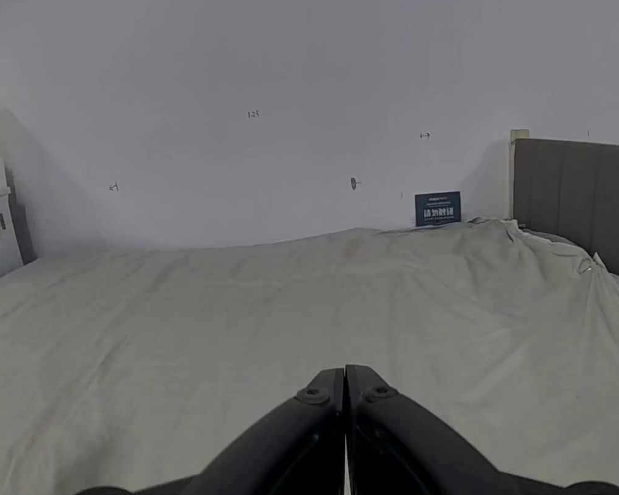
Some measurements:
Tell me the distance from the camera to point (322, 246). [inches] Number only.
44.0
Estimate the distance from the camera to point (144, 127). [inches] Number only.
48.5
If I'm looking through this camera, how far away is point (548, 10) (inches)? Number only.
36.7
I'd like to know which is nearer the camera: point (565, 178) or point (367, 205).
point (565, 178)
Has point (284, 213) got more than 40 inches of space between it and the camera? (yes/no)
yes
Give the depth of point (245, 104) relative to the camera. [inches] Number only.
46.3
